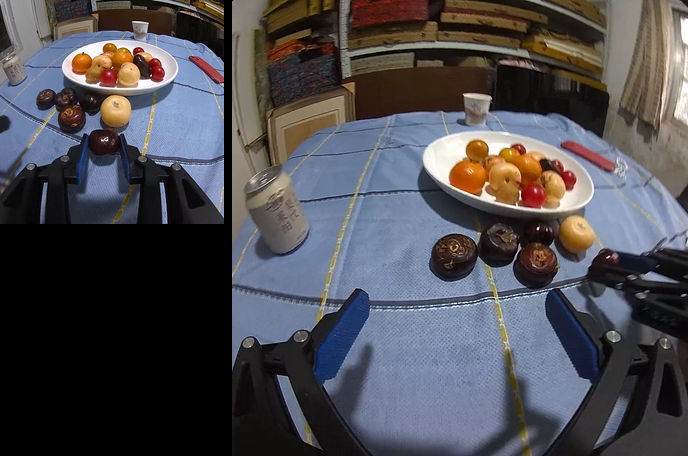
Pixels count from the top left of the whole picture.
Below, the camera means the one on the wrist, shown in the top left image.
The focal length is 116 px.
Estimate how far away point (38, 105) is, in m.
0.191
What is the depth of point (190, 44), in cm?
39.7
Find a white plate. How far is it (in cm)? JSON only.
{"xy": [164, 85], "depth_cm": 15.4}
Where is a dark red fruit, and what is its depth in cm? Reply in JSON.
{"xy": [103, 142], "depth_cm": 10.4}
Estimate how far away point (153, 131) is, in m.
0.148
